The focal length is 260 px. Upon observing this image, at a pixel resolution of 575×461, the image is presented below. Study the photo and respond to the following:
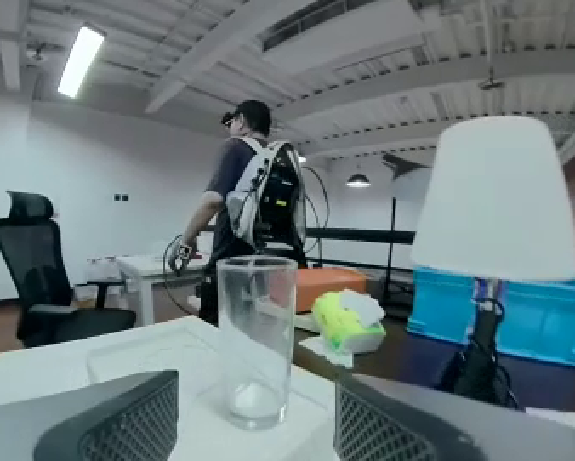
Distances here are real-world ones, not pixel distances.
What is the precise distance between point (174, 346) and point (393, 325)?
1.686ft

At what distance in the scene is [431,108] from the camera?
3876 millimetres

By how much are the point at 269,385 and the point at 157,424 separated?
0.108 metres

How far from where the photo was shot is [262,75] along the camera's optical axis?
3.268 m

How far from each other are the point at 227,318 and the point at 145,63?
12.215ft

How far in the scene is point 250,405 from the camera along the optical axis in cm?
16.4

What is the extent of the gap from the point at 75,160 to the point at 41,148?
0.483 metres

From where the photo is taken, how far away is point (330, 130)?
5163mm

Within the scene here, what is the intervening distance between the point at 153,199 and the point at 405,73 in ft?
12.890

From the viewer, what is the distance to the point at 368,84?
10.766ft

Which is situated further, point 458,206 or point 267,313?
point 458,206

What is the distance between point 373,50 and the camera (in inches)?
92.01

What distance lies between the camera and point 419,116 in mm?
4290

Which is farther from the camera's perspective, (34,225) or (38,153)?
(38,153)

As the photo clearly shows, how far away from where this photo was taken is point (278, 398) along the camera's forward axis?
0.167 m

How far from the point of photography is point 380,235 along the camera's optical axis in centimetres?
152.4

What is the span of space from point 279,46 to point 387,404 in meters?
2.814

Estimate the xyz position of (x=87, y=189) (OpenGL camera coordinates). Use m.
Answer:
(-2.689, 0.612, -2.882)

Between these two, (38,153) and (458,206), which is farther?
(38,153)

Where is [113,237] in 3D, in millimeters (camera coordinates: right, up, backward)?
(-2470, -62, -3164)

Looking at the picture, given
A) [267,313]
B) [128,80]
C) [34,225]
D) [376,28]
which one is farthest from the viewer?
[128,80]

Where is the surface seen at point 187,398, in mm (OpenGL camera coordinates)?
(-85, -148, -187)

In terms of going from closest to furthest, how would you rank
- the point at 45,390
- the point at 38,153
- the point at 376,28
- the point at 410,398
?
the point at 410,398 < the point at 45,390 < the point at 376,28 < the point at 38,153
